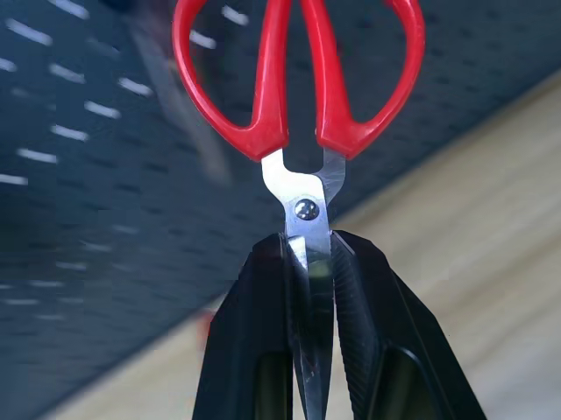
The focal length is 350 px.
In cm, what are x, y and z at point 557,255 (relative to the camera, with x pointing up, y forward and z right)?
(-2.5, 19.4, 15.8)

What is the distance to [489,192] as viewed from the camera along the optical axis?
0.241 meters

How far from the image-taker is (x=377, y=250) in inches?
3.18

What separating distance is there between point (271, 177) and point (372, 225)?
19.1cm

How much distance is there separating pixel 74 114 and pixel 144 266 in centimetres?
12.4

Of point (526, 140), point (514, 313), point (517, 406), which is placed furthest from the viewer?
point (526, 140)

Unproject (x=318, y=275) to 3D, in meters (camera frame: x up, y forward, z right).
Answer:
(-0.016, 0.089, 0.010)

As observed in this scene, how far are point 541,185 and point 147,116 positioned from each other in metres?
0.255

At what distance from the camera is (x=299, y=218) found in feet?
0.307

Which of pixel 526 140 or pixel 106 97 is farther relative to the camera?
pixel 526 140

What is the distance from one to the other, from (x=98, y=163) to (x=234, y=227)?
0.105 meters

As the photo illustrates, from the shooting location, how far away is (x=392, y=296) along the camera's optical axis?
6.8 cm

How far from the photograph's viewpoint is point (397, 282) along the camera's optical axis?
7.2 centimetres

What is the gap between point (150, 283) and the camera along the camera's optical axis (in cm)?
28.0

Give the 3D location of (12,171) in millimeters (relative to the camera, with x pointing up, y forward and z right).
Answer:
(23, 199, -157)

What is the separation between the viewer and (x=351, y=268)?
76mm

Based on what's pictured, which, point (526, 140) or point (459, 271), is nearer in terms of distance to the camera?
point (459, 271)

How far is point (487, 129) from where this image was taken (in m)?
0.280

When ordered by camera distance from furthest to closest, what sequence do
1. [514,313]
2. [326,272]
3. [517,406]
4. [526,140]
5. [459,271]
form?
[526,140] → [459,271] → [514,313] → [517,406] → [326,272]

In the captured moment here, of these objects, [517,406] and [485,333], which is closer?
[517,406]

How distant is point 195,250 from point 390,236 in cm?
15.0

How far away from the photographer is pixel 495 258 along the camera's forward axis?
0.210 metres

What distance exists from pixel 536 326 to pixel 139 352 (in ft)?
1.018
